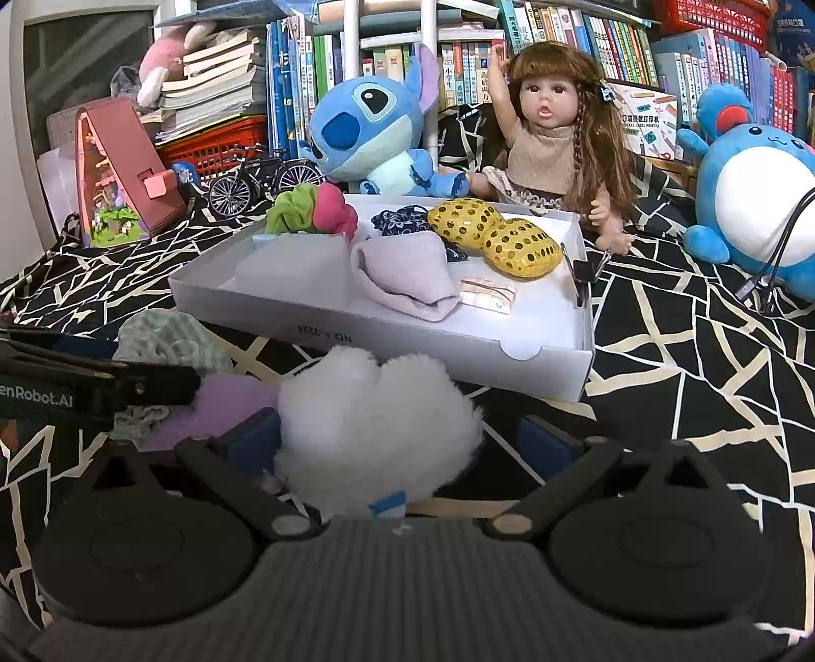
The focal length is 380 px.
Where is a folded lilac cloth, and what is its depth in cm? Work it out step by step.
Position in the image: (408, 275)
Edges: (357, 285), (450, 273)
Size in pixels = √((450 - 357)² + (285 - 273)²) = 94 px
Physical size ≈ 5.9 cm
Distance = focal length × physical size / size in pixels = 380 × 5.9 / 94 = 23.9 cm
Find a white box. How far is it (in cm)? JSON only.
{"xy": [540, 377], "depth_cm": 18.2}
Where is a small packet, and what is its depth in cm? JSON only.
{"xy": [487, 296], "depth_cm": 25.3}
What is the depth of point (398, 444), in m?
0.117
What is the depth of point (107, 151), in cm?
38.9
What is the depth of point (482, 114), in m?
0.433
